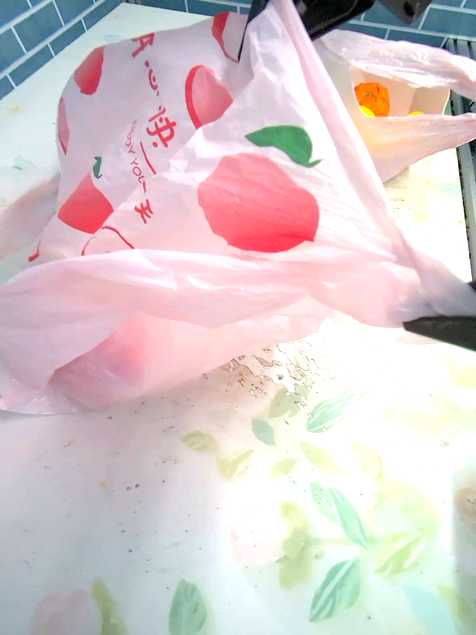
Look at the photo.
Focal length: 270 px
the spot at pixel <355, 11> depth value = 142 millimeters
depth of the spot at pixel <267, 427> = 246 millimeters
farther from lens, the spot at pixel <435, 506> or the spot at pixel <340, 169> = the spot at pixel <435, 506>
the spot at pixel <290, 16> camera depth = 100 millimeters
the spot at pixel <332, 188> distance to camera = 82 millimeters
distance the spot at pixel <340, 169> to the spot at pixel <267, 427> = 222 millimeters
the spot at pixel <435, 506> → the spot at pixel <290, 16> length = 329 millimeters
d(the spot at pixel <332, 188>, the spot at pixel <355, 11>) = 143 millimeters
